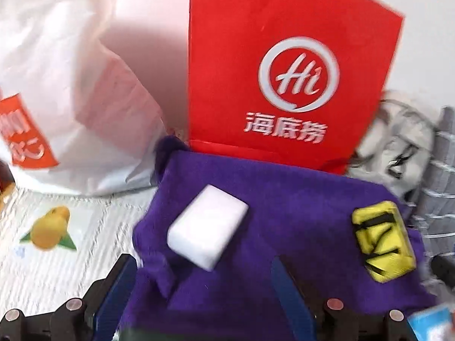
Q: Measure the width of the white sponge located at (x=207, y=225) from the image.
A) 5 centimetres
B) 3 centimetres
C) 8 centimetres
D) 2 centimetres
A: A
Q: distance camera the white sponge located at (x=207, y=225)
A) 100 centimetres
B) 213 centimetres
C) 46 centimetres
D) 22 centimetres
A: D
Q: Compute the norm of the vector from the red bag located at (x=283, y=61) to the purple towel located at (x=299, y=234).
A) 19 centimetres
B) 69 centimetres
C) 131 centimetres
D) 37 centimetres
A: A
